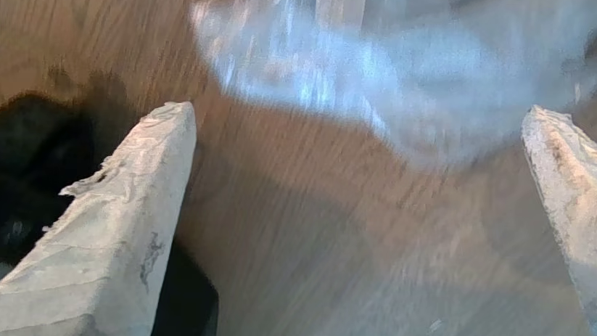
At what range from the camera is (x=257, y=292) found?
64.2 cm

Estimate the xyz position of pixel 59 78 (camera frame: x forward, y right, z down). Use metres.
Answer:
(0.541, -0.273, -0.104)

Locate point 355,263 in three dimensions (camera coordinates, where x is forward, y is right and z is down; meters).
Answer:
(0.601, 0.074, 0.122)

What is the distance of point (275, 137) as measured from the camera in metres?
0.54

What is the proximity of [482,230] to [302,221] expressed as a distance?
0.22 meters

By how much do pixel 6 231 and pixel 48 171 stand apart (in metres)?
0.12

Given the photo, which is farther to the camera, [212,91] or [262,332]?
[262,332]

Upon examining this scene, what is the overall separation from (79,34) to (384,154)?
0.36 meters

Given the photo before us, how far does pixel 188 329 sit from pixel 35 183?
206mm

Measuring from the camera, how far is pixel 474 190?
1.758ft

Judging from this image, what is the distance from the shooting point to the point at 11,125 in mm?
452

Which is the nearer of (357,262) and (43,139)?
(43,139)

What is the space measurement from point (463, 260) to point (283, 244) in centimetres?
22.7

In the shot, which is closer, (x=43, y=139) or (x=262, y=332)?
(x=43, y=139)

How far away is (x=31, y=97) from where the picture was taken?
1.594 ft

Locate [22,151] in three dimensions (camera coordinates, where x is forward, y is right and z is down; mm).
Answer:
(438, -253, -16)

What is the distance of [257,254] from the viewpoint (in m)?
0.61

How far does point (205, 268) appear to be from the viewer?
63.7 cm

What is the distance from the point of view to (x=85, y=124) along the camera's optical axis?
1.690 ft

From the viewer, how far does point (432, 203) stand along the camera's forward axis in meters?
0.55

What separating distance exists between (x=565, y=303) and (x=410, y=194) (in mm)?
258
